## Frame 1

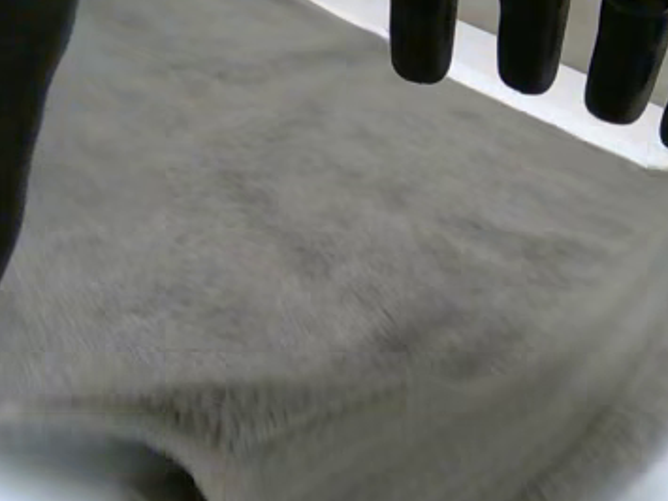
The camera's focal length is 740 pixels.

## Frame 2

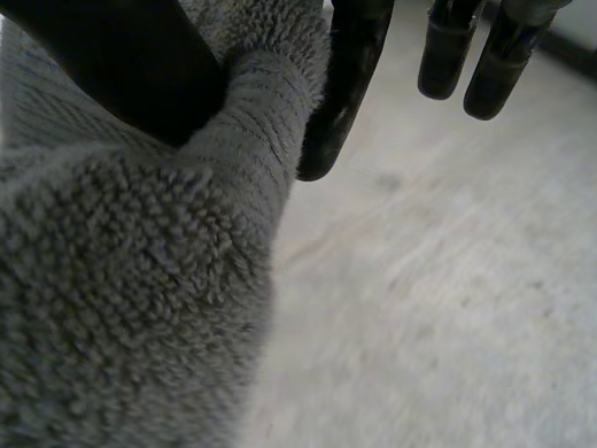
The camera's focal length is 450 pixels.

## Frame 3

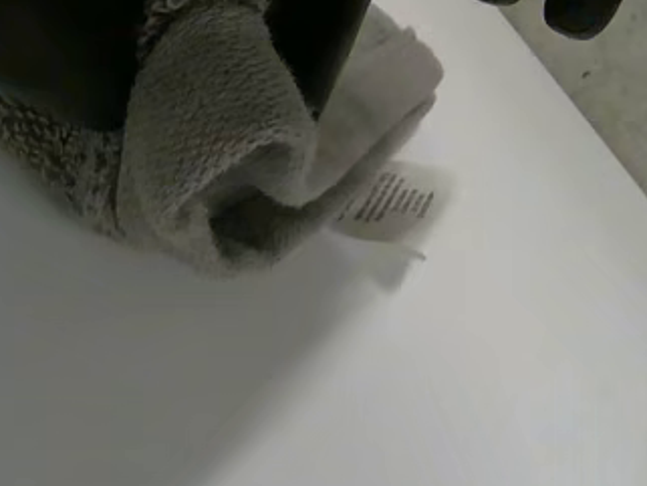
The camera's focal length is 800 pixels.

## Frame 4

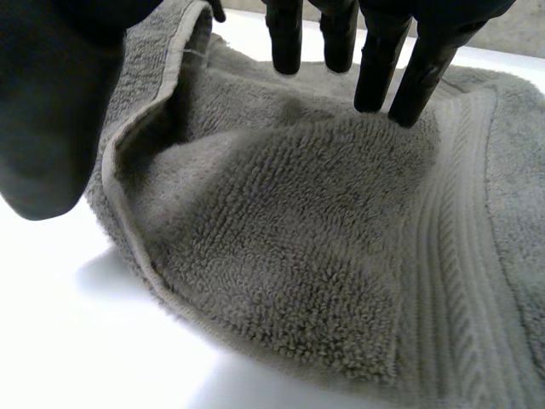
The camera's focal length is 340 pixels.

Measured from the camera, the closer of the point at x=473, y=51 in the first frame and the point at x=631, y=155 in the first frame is the point at x=631, y=155 in the first frame.
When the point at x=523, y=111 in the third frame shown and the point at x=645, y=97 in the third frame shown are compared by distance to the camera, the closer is the point at x=523, y=111 in the third frame shown.
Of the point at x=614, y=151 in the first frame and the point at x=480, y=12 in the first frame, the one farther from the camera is the point at x=480, y=12 in the first frame.
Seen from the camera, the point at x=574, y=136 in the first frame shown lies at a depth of 0.550 m.
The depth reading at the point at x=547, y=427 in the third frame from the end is 0.519 m.
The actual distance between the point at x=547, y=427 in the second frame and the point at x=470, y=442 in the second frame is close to 0.098 m.
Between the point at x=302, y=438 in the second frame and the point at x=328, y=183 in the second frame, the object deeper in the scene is the point at x=328, y=183 in the second frame.
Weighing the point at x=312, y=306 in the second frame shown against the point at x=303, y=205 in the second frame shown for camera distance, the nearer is the point at x=312, y=306 in the second frame shown.
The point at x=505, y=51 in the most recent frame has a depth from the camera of 0.604 m.
